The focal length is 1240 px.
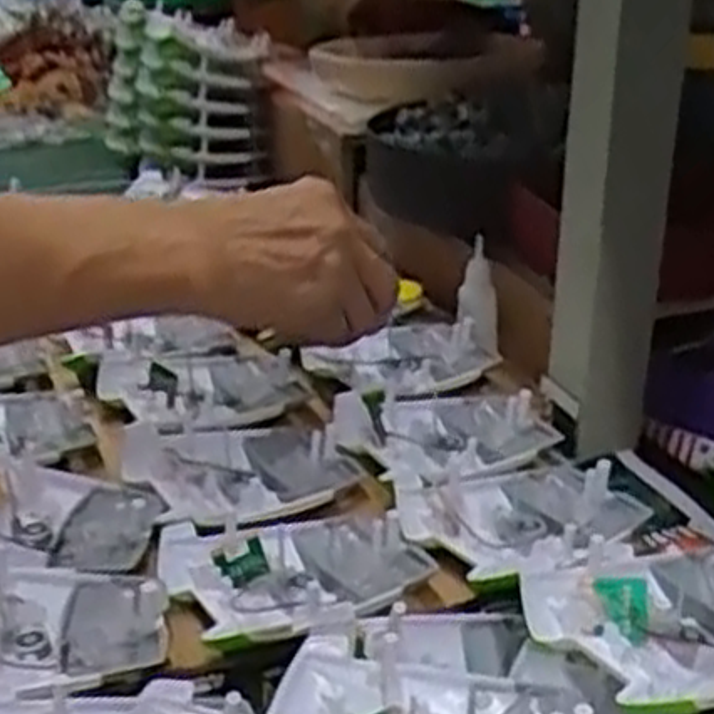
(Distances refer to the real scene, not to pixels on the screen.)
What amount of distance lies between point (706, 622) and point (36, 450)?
14.37 inches

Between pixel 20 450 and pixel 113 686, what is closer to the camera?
pixel 113 686

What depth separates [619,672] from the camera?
0.425 metres

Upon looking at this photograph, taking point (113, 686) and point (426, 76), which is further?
point (426, 76)

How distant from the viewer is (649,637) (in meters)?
0.444

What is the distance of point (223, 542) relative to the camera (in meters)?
0.575

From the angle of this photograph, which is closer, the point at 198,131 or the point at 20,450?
the point at 20,450

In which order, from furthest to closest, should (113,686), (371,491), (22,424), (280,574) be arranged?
(22,424)
(371,491)
(280,574)
(113,686)

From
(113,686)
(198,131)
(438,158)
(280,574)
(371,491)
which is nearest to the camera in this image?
(113,686)

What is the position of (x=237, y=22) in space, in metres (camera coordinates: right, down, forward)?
(-0.112, -0.316, 1.226)

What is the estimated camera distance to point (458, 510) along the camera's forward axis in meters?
0.603

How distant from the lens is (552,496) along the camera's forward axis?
620mm

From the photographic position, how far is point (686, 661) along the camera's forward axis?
43.5 cm

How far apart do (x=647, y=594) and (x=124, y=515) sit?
26.2 centimetres

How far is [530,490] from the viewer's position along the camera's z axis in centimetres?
62.1

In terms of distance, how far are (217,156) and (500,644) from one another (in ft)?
2.464

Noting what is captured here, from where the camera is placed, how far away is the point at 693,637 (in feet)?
1.463

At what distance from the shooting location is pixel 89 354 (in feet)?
2.458

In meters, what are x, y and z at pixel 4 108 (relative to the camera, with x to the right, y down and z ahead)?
(-0.329, -0.231, 1.223)

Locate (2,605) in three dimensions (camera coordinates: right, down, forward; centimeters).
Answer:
(-15.0, 10.6, 53.3)

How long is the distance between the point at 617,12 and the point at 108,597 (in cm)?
34.8

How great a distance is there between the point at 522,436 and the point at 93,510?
22.9 centimetres

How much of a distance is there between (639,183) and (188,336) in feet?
0.962
